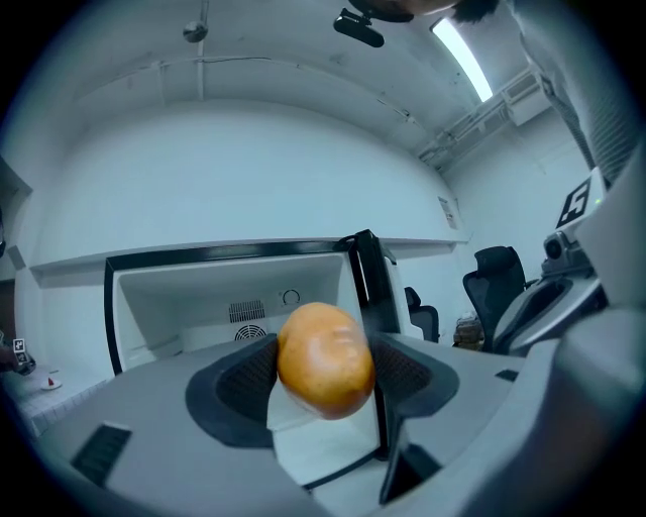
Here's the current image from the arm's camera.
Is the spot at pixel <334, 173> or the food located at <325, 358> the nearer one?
The food located at <325, 358>
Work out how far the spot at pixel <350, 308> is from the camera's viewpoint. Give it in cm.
Around 25.1 centimetres
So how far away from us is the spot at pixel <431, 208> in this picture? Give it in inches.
Around 75.5 inches
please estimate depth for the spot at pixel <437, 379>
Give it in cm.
Around 3.6 centimetres
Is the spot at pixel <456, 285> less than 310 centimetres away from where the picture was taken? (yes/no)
Yes
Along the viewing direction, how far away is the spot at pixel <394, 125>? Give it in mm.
Around 1799 millimetres
